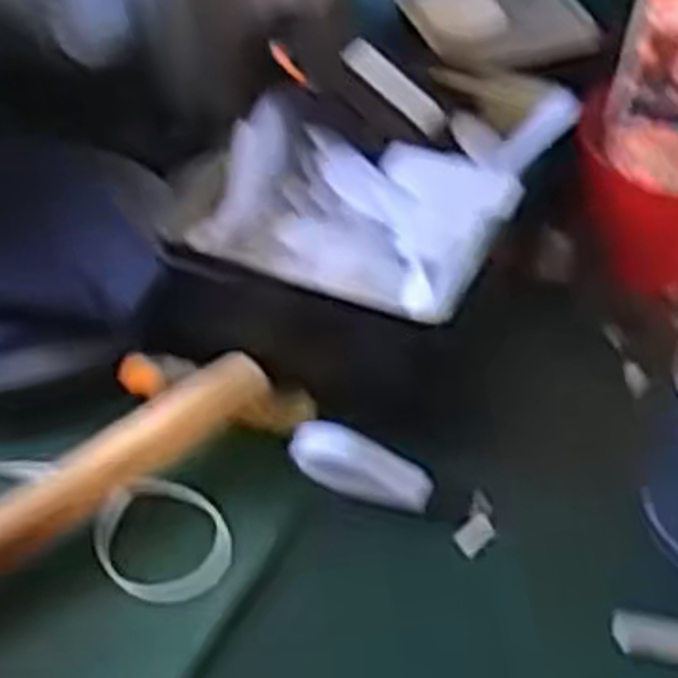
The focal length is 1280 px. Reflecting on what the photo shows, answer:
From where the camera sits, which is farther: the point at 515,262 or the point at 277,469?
the point at 515,262

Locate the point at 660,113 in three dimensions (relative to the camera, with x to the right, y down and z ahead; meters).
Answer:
(0.167, -0.117, 0.688)

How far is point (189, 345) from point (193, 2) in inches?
9.49

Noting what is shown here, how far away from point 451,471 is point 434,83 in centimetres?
25.4

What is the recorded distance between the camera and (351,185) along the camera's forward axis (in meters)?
0.649

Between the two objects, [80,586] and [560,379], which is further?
[560,379]

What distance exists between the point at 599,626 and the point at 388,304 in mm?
157

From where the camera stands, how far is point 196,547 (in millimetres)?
530

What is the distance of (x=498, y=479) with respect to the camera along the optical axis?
56.7 cm

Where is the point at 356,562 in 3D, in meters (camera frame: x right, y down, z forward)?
(0.007, 0.092, 0.528)

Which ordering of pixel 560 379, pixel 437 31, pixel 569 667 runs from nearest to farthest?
pixel 569 667 < pixel 560 379 < pixel 437 31

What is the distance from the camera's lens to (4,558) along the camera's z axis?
50.7 cm

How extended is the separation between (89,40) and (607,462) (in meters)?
0.407

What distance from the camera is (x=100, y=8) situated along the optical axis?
2.509 feet

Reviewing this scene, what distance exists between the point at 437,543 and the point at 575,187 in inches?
8.89

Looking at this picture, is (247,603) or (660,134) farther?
(660,134)

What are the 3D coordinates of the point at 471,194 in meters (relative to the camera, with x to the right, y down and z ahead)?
(0.064, -0.070, 0.634)

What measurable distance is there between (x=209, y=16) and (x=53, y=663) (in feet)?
1.338

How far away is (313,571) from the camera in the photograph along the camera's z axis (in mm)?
525

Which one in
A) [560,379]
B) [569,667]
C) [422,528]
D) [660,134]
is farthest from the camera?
[660,134]

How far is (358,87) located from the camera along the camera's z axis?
0.679 metres

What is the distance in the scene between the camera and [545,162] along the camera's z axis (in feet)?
2.198

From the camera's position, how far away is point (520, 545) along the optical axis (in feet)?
1.760
